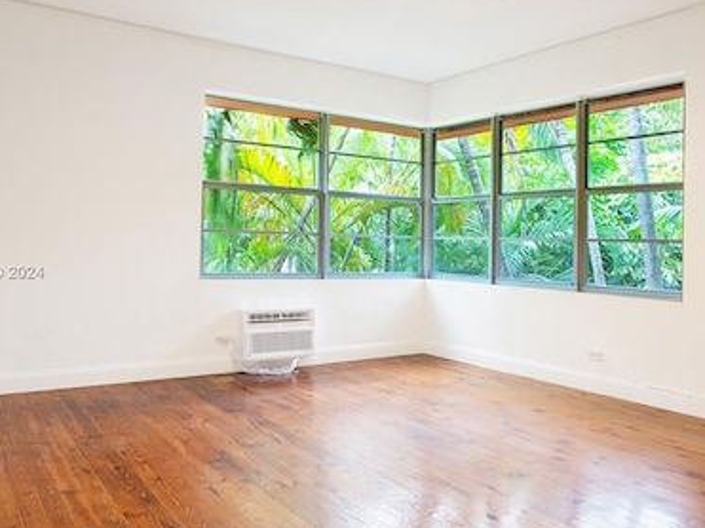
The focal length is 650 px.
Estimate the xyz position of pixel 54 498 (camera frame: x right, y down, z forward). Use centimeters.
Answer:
(-127, 101, 292)

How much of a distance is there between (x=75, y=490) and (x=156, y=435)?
32.8 inches

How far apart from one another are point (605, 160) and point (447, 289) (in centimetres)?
207

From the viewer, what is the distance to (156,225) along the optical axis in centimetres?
531

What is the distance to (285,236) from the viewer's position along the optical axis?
6.04 meters

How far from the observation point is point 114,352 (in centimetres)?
516

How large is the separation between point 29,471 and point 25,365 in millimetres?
1811

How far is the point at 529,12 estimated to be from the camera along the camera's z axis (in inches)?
176

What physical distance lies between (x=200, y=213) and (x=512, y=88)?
2.86 m

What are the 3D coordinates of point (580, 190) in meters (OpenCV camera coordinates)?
(1.83, -0.58, 5.10)

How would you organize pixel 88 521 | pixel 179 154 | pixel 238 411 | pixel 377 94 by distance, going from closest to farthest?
pixel 88 521 < pixel 238 411 < pixel 179 154 < pixel 377 94

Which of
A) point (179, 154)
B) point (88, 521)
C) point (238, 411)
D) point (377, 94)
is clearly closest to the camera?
point (88, 521)

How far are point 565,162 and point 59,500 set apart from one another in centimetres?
430

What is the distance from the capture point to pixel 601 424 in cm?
402

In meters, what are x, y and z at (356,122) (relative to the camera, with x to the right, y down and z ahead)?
(0.05, -1.37, 6.38)

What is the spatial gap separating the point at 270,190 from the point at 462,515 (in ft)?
12.5

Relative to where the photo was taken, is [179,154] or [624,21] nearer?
[624,21]

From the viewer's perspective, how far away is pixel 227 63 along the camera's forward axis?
18.3ft

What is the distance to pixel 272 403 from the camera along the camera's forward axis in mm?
4594

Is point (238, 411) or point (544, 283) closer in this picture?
point (238, 411)

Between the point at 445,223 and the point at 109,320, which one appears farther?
the point at 445,223

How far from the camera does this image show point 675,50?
433 centimetres

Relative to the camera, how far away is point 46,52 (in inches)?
192
